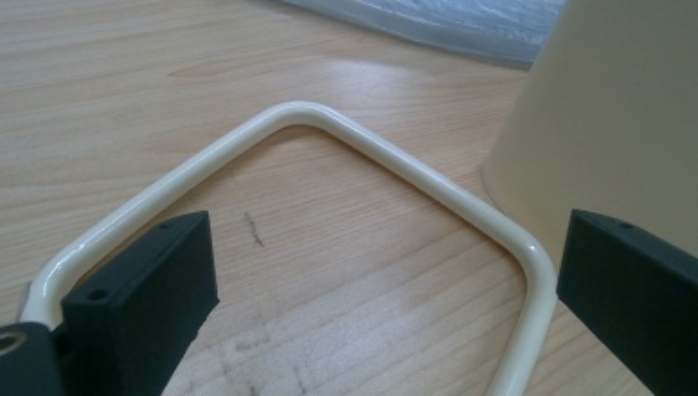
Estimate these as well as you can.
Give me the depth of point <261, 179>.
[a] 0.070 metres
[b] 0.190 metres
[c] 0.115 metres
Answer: [b]
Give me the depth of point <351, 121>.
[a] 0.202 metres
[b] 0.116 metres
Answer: [a]
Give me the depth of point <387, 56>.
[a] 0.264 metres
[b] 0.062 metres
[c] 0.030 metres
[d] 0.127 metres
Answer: [a]
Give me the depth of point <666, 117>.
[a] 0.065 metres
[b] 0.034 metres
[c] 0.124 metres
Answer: [c]
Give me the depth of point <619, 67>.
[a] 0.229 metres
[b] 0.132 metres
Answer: [b]
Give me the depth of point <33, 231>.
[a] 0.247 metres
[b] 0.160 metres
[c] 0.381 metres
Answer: [b]
